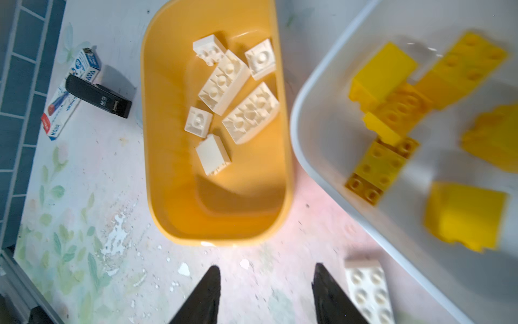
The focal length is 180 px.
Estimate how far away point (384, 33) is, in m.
0.155
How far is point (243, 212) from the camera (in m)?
0.230
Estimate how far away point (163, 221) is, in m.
0.202
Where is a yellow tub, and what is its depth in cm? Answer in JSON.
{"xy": [229, 208], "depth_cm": 23.7}
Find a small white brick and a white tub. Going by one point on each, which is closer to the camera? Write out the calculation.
Small white brick: at (213, 155), depth ≈ 23.1 cm
White tub: at (472, 281), depth ≈ 15.5 cm
Compare the depths: 15.5 < 23.1
Answer: white tub
